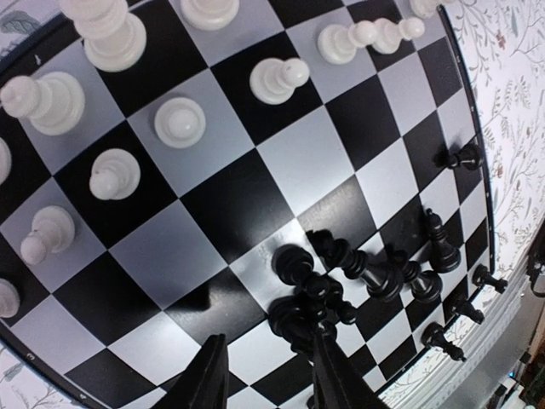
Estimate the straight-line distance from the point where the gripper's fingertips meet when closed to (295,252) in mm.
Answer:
38

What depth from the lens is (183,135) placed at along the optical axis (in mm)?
83

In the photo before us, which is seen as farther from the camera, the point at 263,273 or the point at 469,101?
the point at 469,101

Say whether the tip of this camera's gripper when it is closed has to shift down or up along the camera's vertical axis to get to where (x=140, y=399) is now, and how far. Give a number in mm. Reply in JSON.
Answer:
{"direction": "down", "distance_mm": 42}

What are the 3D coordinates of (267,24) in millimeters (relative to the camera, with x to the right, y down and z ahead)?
(-1, -62, 90)

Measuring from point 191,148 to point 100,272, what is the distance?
0.179 ft

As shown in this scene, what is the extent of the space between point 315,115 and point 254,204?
1.58 inches

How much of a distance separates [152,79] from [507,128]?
0.27 meters

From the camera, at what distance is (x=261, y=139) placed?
99mm

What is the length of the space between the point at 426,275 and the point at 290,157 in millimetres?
100

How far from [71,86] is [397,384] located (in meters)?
0.30

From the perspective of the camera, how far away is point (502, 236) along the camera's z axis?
22.4cm

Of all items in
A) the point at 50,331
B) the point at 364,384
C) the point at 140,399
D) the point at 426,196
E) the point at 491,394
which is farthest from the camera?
the point at 491,394

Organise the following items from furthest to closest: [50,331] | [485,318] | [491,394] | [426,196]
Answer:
[491,394]
[485,318]
[426,196]
[50,331]

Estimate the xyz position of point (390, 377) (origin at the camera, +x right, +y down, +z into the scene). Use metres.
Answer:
(0.088, 0.130, 0.173)

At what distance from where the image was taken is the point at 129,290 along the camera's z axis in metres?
0.09

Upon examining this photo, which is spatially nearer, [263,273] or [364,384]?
[364,384]

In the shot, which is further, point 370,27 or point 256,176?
point 256,176

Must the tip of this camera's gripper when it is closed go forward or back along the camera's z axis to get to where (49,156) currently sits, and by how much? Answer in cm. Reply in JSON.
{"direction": "back", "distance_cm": 1.9}

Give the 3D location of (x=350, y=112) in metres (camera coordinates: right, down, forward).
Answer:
(0.032, -0.035, 0.109)

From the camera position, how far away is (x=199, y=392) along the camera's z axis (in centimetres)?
6.2

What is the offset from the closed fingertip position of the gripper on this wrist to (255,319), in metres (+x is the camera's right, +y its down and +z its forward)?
(-0.006, -0.002, 0.022)

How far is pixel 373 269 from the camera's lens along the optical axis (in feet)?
0.39

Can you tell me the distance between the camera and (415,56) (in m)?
0.12

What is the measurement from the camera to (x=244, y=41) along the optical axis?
3.49 inches

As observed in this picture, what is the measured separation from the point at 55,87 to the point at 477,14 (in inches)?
10.23

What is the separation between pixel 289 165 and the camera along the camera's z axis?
10.5 cm
